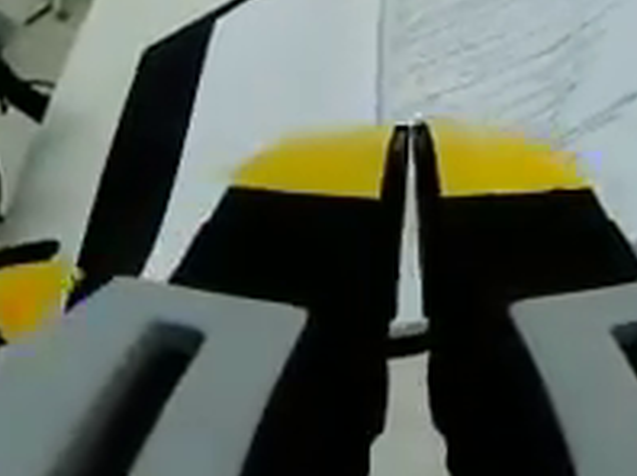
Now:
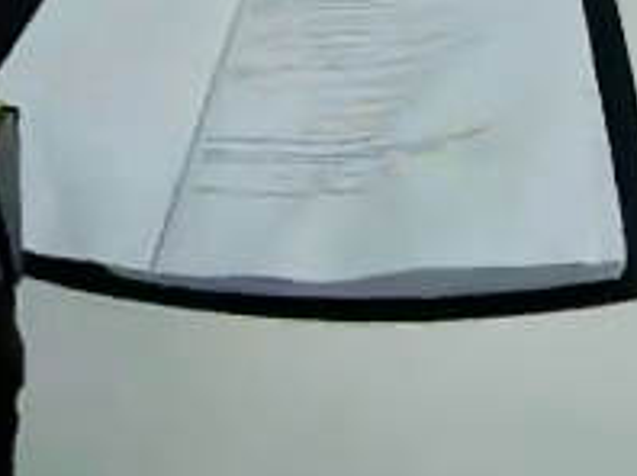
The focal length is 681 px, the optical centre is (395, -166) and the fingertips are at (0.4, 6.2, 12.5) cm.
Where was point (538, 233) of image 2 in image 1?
out of view
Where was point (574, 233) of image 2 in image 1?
out of view
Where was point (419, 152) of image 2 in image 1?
[599, 127]
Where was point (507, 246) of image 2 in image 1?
out of view
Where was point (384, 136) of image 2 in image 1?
[560, 125]
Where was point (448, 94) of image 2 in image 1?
[607, 63]
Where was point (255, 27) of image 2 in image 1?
[401, 63]
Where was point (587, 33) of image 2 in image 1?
out of view
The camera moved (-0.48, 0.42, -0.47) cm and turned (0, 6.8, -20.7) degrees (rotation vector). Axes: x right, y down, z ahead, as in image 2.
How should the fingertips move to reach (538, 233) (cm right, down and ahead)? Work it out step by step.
Match in image 1: out of view, so can't triangulate
Depth ~ 20.8 cm
Right of the camera ~ 5.1 cm
Down from the camera ~ 14.1 cm
Offset = (right, down, depth) - fingertips = (5.1, 14.1, 20.8) - (0.4, 6.2, 12.5) = (4.7, 7.9, 8.3) cm
Between the fingers? no
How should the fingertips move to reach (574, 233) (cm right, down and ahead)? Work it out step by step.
Match in image 1: out of view, so can't triangulate
Depth ~ 20.4 cm
Right of the camera ~ 6.3 cm
Down from the camera ~ 14.0 cm
Offset = (right, down, depth) - fingertips = (6.3, 14.0, 20.4) - (0.4, 6.2, 12.5) = (5.9, 7.8, 7.9) cm
Between the fingers? no
